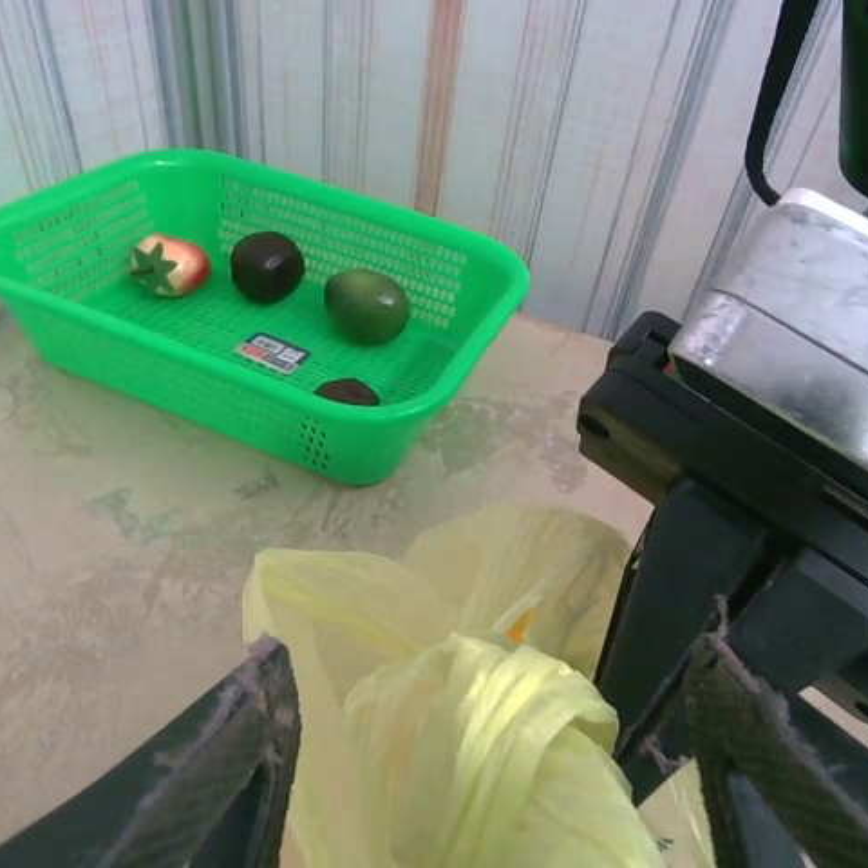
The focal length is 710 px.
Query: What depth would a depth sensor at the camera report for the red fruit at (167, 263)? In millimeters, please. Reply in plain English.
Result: Looks like 590 millimeters.
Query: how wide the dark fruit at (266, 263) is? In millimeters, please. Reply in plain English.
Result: That'd be about 61 millimeters.
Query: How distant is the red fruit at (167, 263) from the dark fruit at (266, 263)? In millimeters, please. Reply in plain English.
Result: It comes to 82 millimeters.
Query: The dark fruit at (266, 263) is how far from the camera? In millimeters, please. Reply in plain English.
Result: It's about 602 millimeters away.
